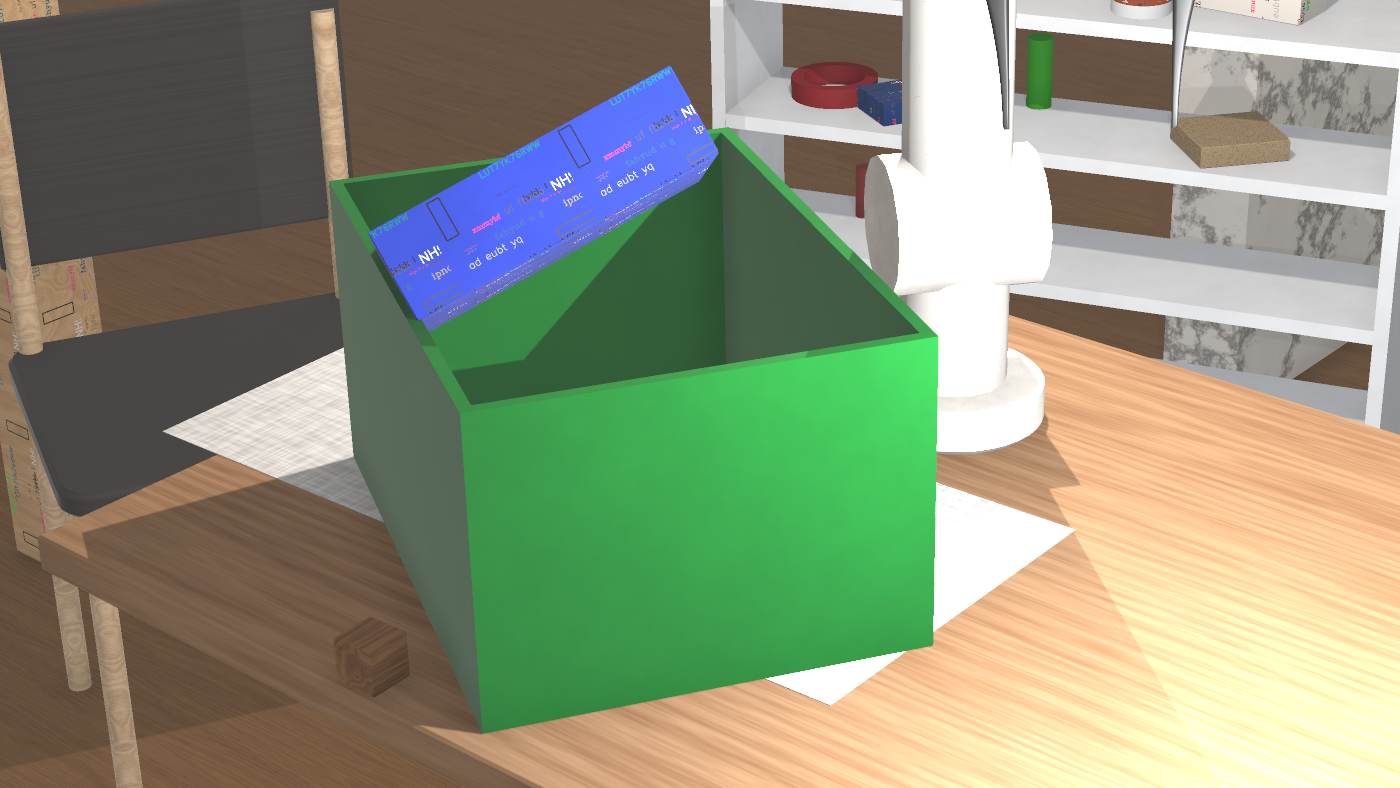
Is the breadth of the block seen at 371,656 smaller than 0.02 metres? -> No.
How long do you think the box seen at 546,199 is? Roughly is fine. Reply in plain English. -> The overall length of the box seen at 546,199 works out to 0.2 metres.
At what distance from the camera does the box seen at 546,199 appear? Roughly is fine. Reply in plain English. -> The box seen at 546,199 appears at a camera distance of 1.7 metres.
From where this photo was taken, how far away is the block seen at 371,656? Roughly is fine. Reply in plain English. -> The depth of the block seen at 371,656 is 1.7 metres.
